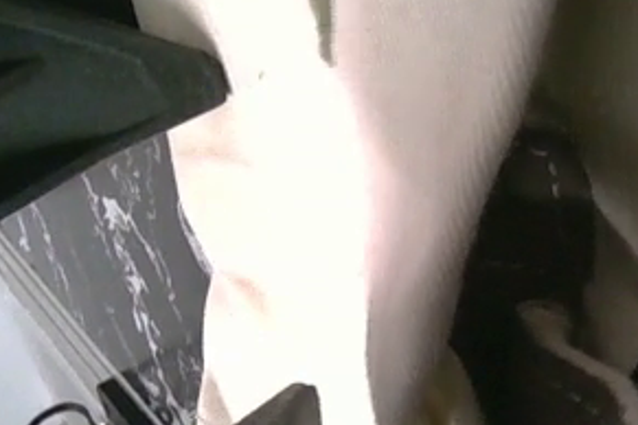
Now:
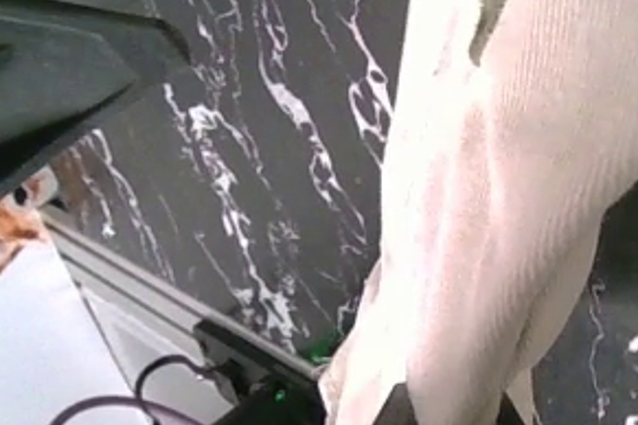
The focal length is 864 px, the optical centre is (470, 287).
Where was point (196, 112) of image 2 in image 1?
[109, 204]
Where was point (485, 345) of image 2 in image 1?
moved
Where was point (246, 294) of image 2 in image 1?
[153, 387]
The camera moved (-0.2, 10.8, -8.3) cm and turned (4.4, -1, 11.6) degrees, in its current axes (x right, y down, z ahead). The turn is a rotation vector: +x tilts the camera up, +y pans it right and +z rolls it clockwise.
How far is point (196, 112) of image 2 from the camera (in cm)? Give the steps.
Match in image 1: (109, 204)
Lens distortion: small
Corrected for the turn = (109, 204) rotated by (-4.4, 1, -11.6) degrees = (124, 343)
Parallax in y = 343 - 112 = 231 px
Pixels from centre = 343 - 287 = 56 px
Depth = (focal length * move down - pixels from centre * move ahead) / parallax = (864 * 10.8 - 56 * (-8.3)) / 231 = (9331.2 - (-464.8)) / 231 = 9796 / 231 = 42.4 cm
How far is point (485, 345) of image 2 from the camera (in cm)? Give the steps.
Match in image 1: it moved, so can't triangulate
Depth by eye ~ 11.5 cm
